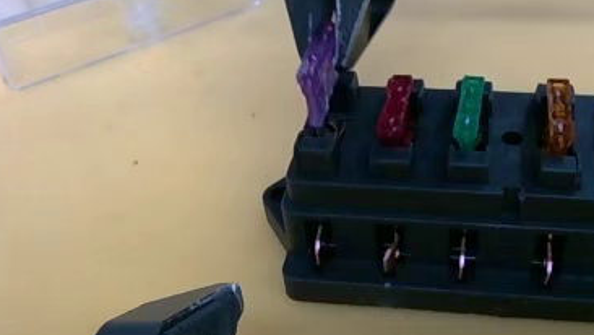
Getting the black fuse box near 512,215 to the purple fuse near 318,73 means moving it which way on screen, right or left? left
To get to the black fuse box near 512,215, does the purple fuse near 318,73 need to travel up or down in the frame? down
